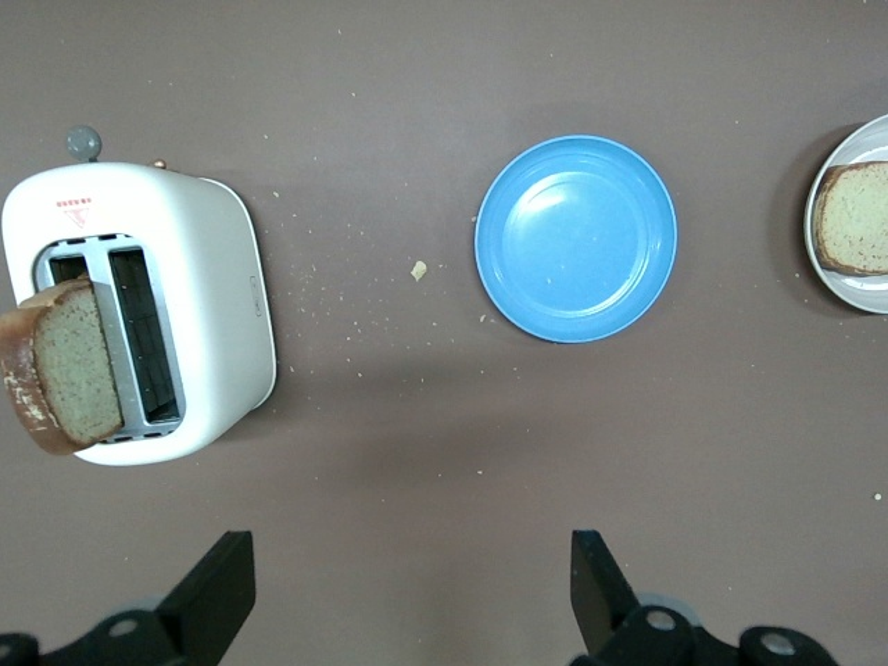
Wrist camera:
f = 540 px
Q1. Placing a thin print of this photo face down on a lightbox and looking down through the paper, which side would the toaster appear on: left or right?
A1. Right.

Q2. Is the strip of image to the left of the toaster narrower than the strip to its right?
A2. Yes.

